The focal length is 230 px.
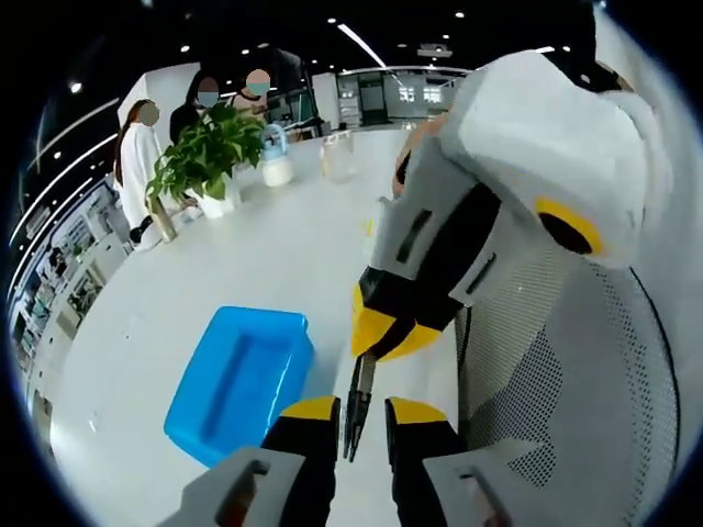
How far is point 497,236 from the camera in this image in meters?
0.108

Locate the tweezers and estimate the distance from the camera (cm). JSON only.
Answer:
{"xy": [354, 412], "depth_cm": 12.8}

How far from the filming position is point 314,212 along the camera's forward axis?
491mm

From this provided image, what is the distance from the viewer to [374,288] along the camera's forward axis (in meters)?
0.118

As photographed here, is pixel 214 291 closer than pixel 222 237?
Yes

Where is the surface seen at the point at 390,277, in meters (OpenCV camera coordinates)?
(0.012, -0.004, 0.115)

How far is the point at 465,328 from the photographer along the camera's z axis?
264 millimetres

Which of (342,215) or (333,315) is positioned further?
(342,215)

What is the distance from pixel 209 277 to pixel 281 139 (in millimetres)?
459

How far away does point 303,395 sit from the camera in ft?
0.702

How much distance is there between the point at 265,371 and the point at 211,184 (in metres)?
0.518

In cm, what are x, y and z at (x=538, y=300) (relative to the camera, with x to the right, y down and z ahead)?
(17.0, 1.5, 18.3)

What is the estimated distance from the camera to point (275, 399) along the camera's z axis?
0.163m

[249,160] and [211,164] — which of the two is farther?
[249,160]

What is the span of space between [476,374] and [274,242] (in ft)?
1.337

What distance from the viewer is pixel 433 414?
85 millimetres

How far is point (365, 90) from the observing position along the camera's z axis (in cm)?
425.9

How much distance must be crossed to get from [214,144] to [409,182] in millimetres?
596
